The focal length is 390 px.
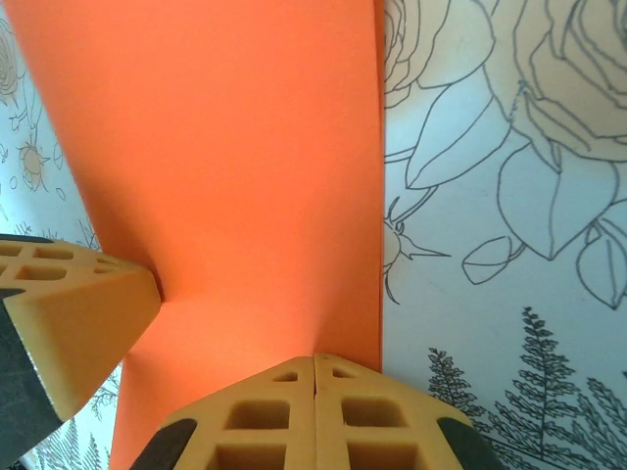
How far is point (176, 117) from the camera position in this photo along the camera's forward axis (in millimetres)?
94

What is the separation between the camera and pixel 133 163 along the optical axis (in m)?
0.108

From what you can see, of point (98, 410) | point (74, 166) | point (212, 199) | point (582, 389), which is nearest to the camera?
point (582, 389)

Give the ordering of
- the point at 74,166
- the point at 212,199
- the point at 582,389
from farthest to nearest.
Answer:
the point at 74,166 → the point at 212,199 → the point at 582,389

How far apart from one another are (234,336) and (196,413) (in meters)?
0.042

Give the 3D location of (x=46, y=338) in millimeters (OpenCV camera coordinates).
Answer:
(-62, 24, 88)

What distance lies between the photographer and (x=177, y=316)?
0.120 m

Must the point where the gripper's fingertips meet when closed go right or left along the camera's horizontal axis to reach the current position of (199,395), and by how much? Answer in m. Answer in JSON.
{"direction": "left", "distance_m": 0.038}

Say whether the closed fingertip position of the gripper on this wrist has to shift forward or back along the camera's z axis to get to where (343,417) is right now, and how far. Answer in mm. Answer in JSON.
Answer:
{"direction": "back", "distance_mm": 28}

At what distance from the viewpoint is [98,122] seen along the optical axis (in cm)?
11.2

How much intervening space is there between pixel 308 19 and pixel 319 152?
24 mm

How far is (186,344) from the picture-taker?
0.121 metres

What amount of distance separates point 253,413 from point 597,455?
60mm

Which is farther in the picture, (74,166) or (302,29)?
(74,166)

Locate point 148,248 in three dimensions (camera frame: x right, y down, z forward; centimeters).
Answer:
(-5.1, 0.4, 11.8)

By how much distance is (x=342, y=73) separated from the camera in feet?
0.231

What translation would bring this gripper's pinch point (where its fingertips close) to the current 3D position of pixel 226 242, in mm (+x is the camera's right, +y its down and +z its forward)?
(-23, -32, 5)

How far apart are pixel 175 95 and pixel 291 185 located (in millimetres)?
37

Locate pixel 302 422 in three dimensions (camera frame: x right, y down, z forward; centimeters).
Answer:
(-0.2, 3.1, 6.3)

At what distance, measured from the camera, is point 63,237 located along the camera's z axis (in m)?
0.149

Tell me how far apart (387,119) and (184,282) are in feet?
0.249

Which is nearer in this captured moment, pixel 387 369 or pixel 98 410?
pixel 387 369

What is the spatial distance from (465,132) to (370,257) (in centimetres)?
2.9

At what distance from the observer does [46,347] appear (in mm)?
88

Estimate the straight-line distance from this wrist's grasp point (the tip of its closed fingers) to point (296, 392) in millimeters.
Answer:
21

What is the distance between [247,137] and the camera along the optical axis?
8.5cm
